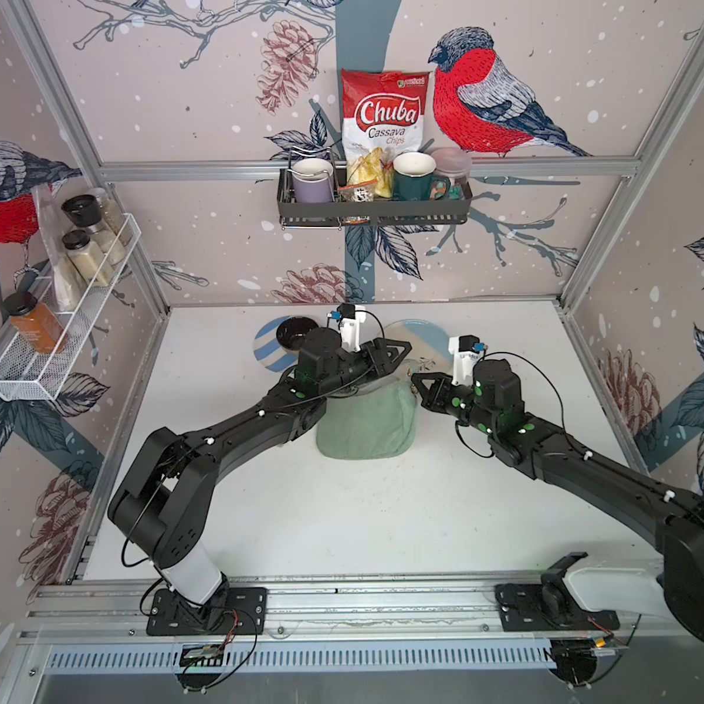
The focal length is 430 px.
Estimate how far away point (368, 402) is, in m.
0.876
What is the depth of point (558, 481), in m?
0.572
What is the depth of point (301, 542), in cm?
83.0
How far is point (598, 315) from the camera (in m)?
1.140
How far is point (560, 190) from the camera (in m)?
1.033
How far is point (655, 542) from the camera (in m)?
0.460
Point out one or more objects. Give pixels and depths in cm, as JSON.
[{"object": "green mug", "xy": [415, 175], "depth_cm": 81.3}, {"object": "pink lidded jar", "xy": [453, 164], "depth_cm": 86.0}]
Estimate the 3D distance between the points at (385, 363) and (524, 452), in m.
0.254
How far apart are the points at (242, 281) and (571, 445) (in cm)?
93.8
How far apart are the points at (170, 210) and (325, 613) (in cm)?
95.0
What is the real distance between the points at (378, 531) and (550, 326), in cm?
74.9
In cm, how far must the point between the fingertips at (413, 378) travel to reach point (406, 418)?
8.4
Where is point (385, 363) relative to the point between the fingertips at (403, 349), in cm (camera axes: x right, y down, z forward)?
-4.2, 2.2, -7.3
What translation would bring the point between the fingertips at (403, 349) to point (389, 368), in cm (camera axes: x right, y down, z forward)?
-3.6, 3.1, -7.4
